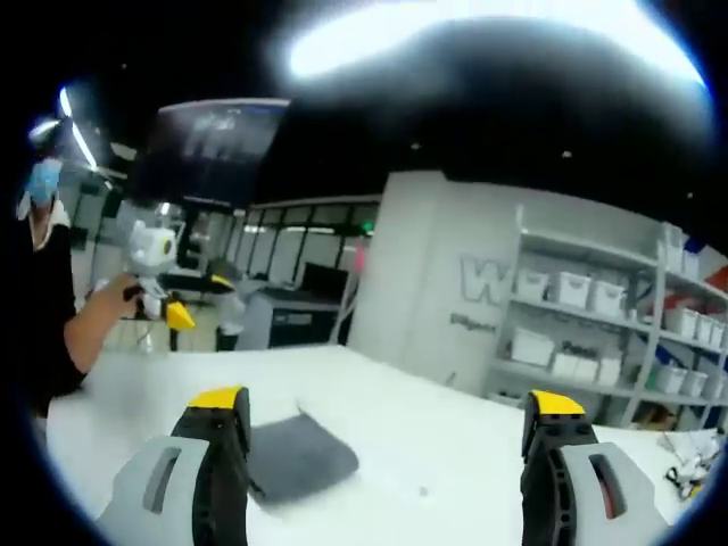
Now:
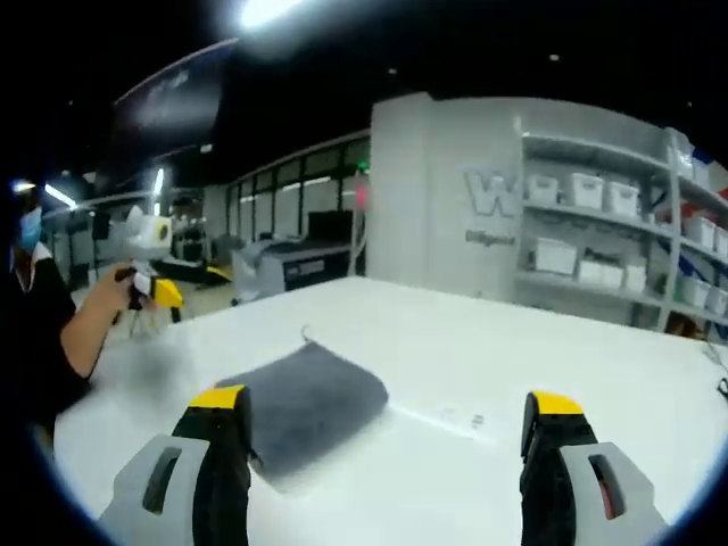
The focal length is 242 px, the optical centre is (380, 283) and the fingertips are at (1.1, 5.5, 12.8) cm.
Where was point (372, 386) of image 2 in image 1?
[347, 455]
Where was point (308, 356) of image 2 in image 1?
[302, 425]
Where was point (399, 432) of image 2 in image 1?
[364, 491]
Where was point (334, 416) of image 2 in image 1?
[315, 473]
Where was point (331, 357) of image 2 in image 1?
[318, 428]
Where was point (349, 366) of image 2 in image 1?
[331, 437]
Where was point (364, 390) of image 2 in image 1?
[340, 457]
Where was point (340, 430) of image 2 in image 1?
[321, 483]
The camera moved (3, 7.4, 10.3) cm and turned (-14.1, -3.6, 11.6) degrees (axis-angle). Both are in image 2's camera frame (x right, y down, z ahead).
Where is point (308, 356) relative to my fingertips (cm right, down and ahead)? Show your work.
Same point in image 1: (302, 425)
Lens distortion: too large to triangulate
Depth ≈ 33.5 cm
Right of the camera ≈ -10.5 cm
Down from the camera ≈ 10.8 cm
Offset = (right, down, depth) − fingertips = (-10.5, 10.8, 33.5) − (1.1, 5.5, 12.8) = (-11.6, 5.3, 20.7) cm
Between the fingers? no
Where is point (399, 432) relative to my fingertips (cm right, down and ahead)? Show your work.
Same point in image 1: (364, 491)
Lens distortion: too large to triangulate
Depth ≈ 25.6 cm
Right of the camera ≈ 2.4 cm
Down from the camera ≈ 18.4 cm
Offset = (right, down, depth) − fingertips = (2.4, 18.4, 25.6) − (1.1, 5.5, 12.8) = (1.3, 12.9, 12.8) cm
Between the fingers? no
